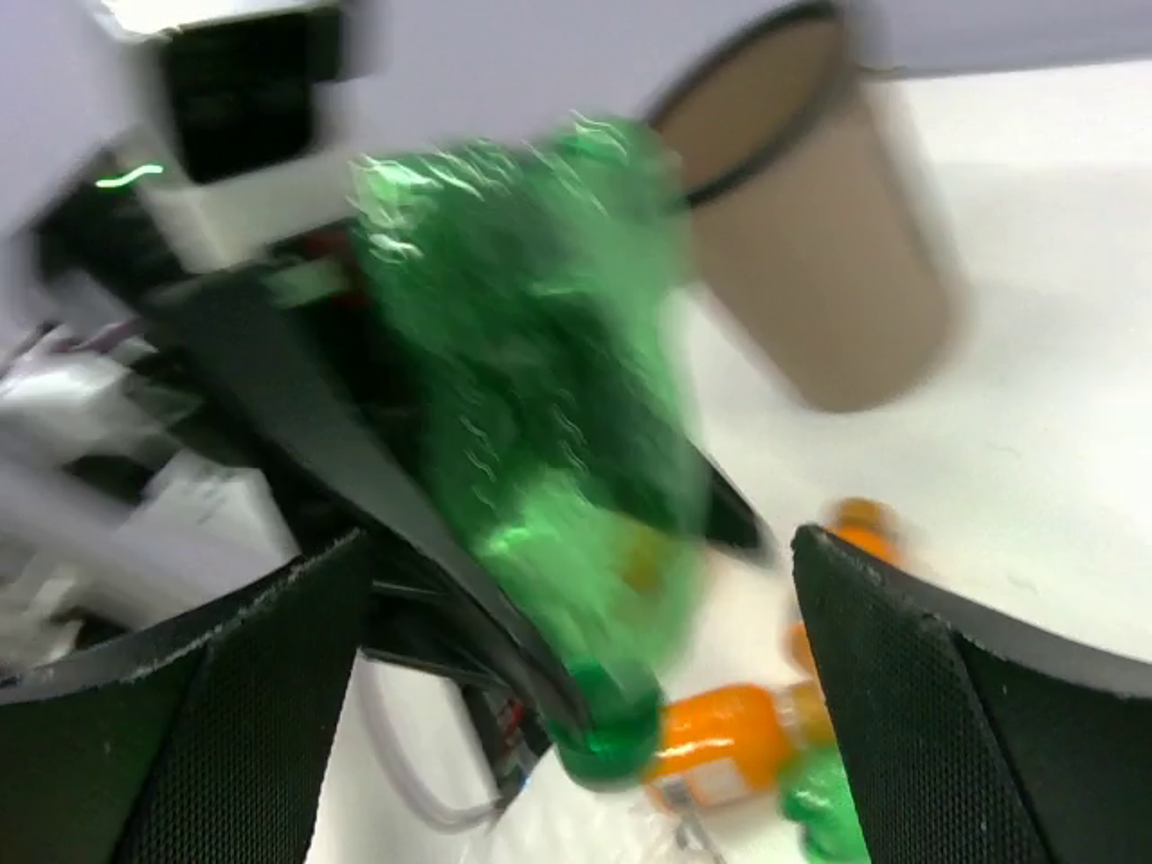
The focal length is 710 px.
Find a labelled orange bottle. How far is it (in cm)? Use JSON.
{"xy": [729, 742], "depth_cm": 41.5}
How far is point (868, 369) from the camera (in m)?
0.530
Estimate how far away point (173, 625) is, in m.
0.093
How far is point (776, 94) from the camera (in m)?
0.500
